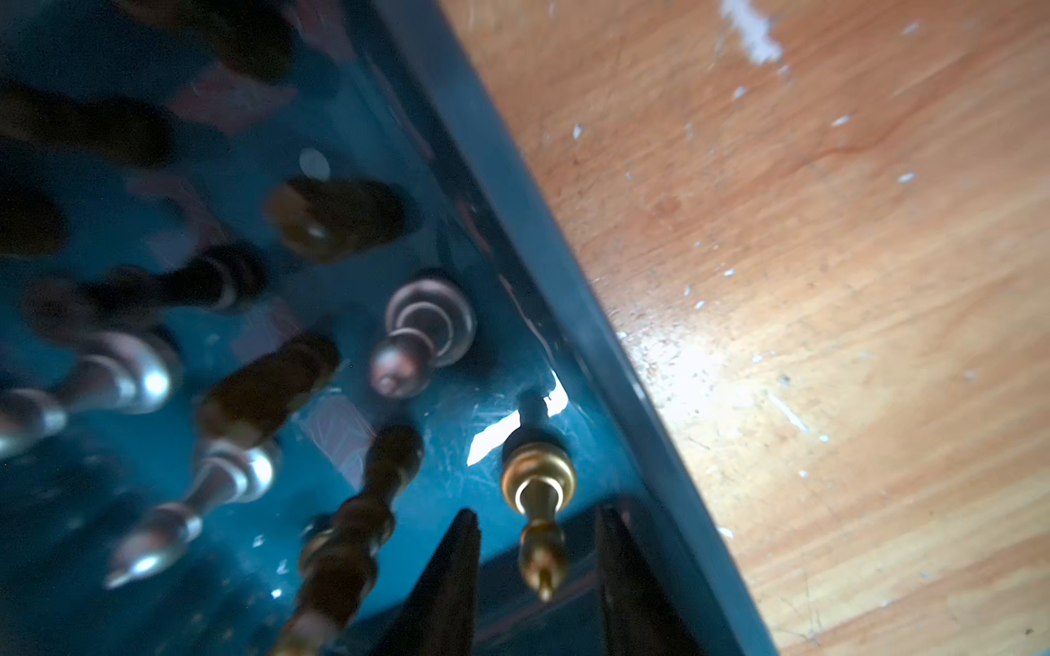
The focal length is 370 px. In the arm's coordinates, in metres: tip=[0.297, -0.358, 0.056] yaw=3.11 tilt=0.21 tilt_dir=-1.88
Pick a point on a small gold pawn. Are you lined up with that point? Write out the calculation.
Small gold pawn: at (537, 481)
Going straight down, the gripper lands at: (526, 463)
Offset right in the image ≈ 0.004 m
Offset up in the image ≈ -0.004 m
Image right, in the arm's axes = (cos(yaw), sin(yaw)) = (cos(3.11), sin(3.11)) = (-1.000, 0.032)
Image up, in the arm's axes = (-sin(yaw), cos(yaw)) = (-0.032, -1.000)
Move = offset right × image right + offset up × image up = 0.004 × (-1.000, 0.032) + (-0.004) × (-0.032, -1.000) = (-0.004, 0.004) m
Goal = tip + move = (0.297, -0.358) + (-0.004, 0.004) = (0.293, -0.354) m
Length of the move = √((-0.004)² + 0.004²) = 0.006 m
Lined up (within 0.02 m)? 0.006 < 0.02, so yes
